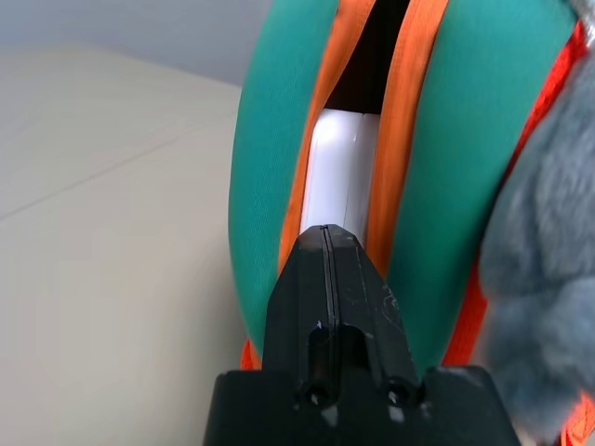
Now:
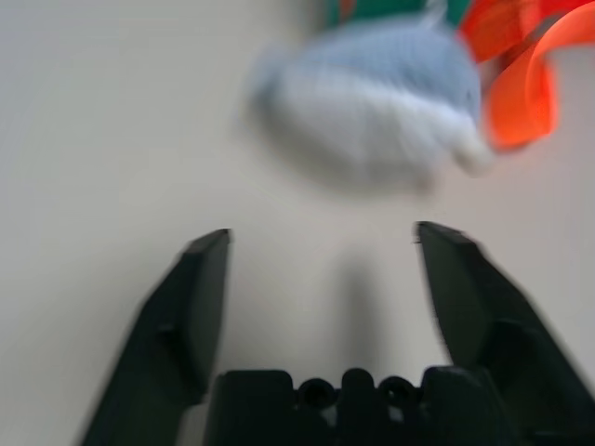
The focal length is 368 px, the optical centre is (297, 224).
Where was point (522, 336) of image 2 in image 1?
on the gripper
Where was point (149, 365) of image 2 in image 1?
on the gripper
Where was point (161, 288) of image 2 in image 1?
on the gripper
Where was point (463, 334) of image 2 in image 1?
on the gripper
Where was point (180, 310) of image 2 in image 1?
on the gripper
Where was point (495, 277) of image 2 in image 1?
on the gripper
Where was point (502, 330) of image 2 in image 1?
on the gripper
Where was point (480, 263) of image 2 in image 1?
on the gripper
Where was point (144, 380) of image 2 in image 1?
on the gripper
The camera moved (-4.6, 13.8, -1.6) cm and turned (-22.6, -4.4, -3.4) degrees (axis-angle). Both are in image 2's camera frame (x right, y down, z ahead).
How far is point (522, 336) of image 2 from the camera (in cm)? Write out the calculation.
Same point in image 1: it moves with the camera, so can't triangulate
Depth by eye ≈ 7.6 cm
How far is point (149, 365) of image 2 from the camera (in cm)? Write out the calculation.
Same point in image 1: it moves with the camera, so can't triangulate
Depth by eye ≈ 7.4 cm
